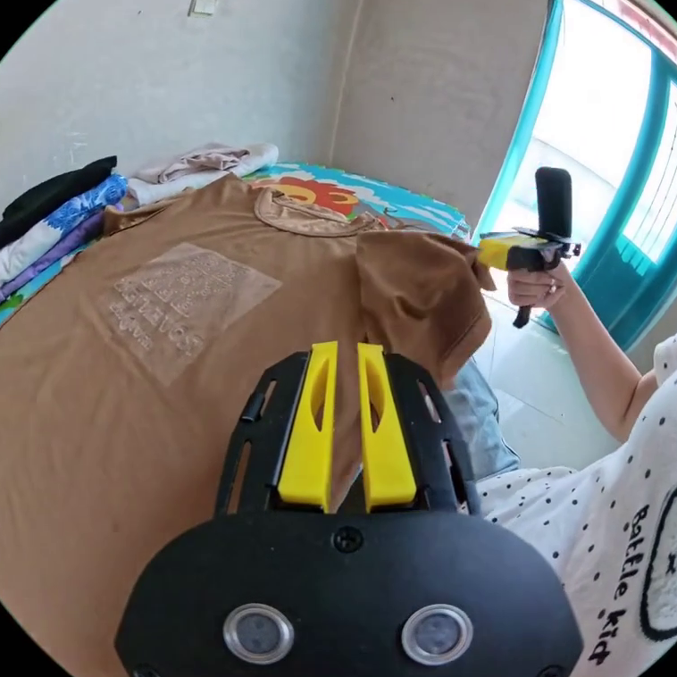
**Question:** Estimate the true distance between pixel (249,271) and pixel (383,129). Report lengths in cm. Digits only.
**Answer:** 163.8

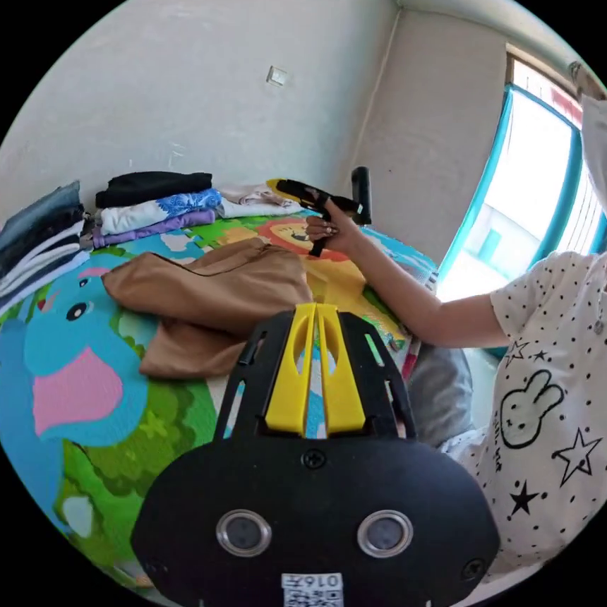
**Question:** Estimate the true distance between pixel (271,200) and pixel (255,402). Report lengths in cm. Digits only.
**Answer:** 87.0

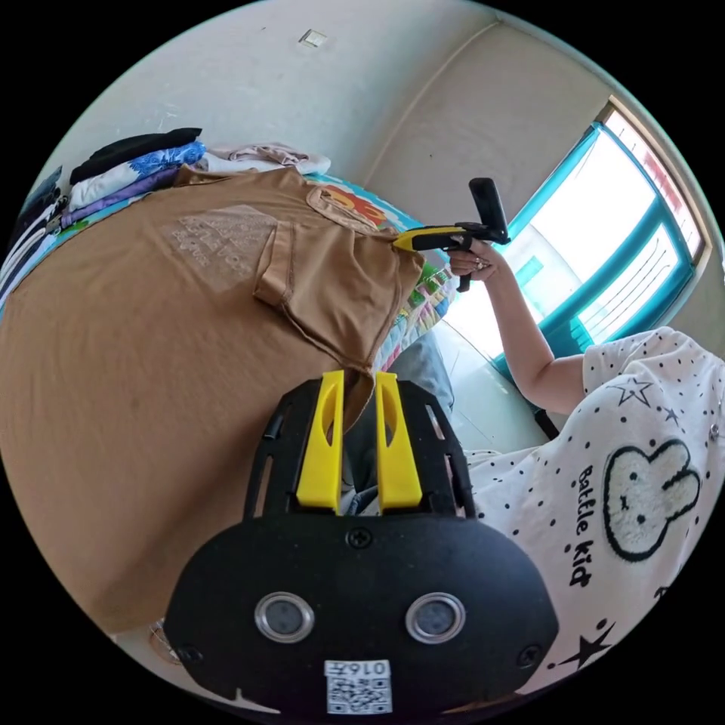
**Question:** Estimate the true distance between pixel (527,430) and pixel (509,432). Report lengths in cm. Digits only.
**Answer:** 35.9

